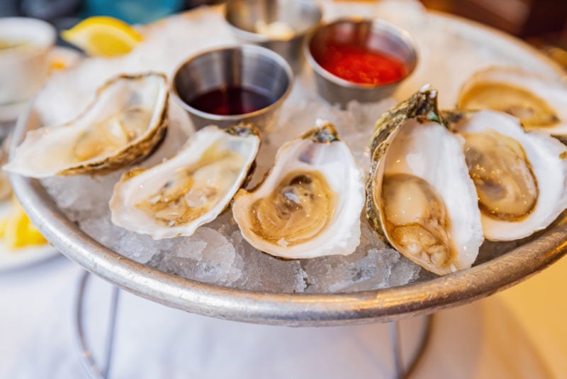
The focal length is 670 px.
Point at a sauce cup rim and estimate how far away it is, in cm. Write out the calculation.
Pixel: (233, 116)
Edge pixels: (171, 92), (293, 74)
Apparent size = sqrt((293 - 171)^2 + (92 - 74)^2) = 123 px
Actual size ≈ 6.6 cm
Distance from the camera = focal length * actual size / apparent size = 670 * 6.6 / 123 = 36.0 cm
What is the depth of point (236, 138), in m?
0.330
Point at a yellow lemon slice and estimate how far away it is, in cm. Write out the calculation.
Pixel: (103, 36)
Edge pixels: (61, 34), (142, 39)
Apparent size = sqrt((142 - 61)^2 + (39 - 34)^2) = 81 px
Actual size ≈ 5.2 cm
Distance from the camera = focal length * actual size / apparent size = 670 * 5.2 / 81 = 43.0 cm
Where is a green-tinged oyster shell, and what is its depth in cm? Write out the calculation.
Pixel: (422, 188)
Edge pixels: (401, 103), (444, 273)
Apparent size = sqrt((444 - 401)^2 + (273 - 103)^2) = 175 px
Actual size ≈ 8.0 cm
Distance from the camera = focal length * actual size / apparent size = 670 * 8.0 / 175 = 30.6 cm
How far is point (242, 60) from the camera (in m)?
0.385
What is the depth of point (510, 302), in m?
0.406
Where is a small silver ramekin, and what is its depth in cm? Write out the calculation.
Pixel: (232, 76)
Edge pixels: (171, 87), (292, 77)
Apparent size = sqrt((292 - 171)^2 + (87 - 77)^2) = 121 px
Actual size ≈ 6.8 cm
Distance from the camera = focal length * actual size / apparent size = 670 * 6.8 / 121 = 37.7 cm
